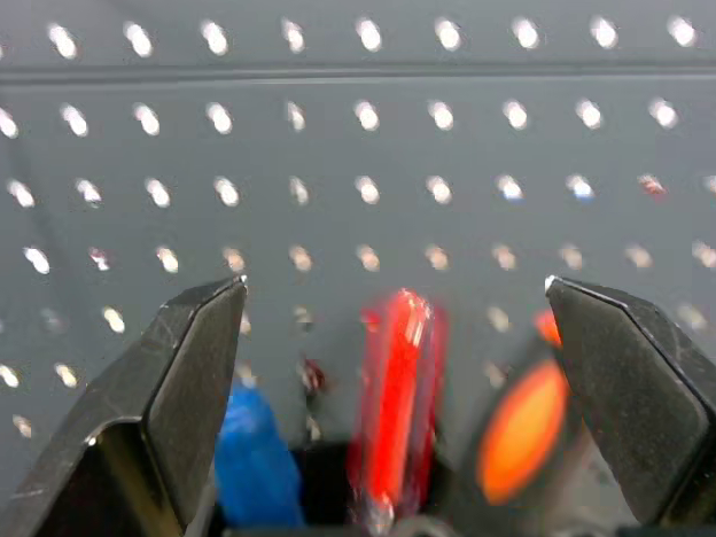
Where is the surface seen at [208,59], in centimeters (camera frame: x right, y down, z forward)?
(-5.4, -7.6, 16.3)

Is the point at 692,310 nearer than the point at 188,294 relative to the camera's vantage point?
No

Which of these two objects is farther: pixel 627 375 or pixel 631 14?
pixel 631 14

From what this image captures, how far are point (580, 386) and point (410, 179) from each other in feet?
0.33

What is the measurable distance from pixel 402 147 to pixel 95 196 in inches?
4.68

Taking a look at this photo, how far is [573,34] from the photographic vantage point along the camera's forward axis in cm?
15.9

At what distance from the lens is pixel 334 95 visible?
16.6 cm

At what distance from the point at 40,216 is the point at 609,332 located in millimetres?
196

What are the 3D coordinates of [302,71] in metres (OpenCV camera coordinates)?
(-0.020, -0.072, 0.164)

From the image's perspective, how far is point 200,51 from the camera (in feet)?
0.53

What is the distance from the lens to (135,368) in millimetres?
66

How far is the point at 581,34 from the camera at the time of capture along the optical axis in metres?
0.16

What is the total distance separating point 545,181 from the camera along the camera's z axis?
17.2cm

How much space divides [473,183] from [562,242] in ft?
0.14

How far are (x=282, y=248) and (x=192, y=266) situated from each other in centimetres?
3.7

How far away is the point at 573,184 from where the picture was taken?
6.76 inches

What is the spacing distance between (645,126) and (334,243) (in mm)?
125

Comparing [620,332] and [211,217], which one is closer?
[620,332]

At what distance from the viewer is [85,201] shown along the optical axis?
0.17 m

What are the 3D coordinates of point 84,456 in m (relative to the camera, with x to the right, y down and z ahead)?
(-0.034, 0.024, 0.056)

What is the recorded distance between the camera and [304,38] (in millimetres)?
161
